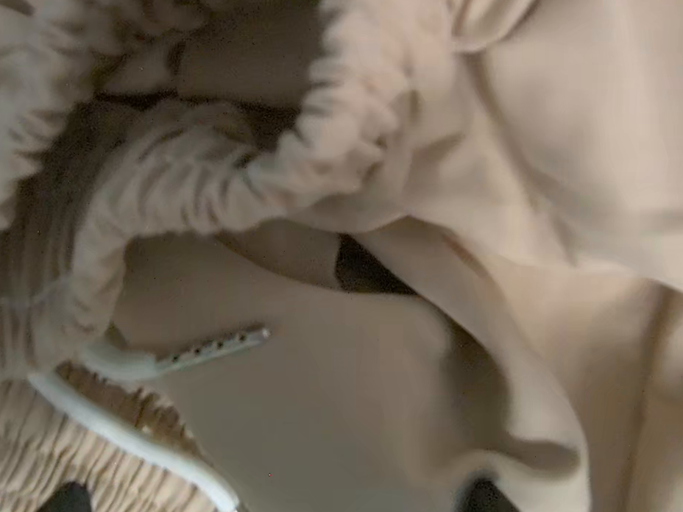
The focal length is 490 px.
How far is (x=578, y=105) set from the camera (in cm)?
7.5

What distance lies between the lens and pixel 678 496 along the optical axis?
11.9 cm

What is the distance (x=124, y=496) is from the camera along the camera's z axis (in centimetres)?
11.1

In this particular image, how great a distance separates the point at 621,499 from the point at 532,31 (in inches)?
4.03

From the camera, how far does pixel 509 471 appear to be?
0.090 meters

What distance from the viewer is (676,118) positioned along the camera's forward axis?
76mm

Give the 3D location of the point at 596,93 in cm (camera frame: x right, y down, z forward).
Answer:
(3.6, -2.2, 7.4)

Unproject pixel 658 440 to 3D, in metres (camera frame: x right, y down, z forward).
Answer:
(0.070, 0.038, 0.122)

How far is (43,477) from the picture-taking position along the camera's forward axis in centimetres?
10.3

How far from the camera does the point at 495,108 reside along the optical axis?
7.9cm

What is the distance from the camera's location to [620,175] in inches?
3.12

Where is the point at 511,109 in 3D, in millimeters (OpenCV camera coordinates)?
(25, -21, 78)

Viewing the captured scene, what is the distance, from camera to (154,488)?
0.112 metres
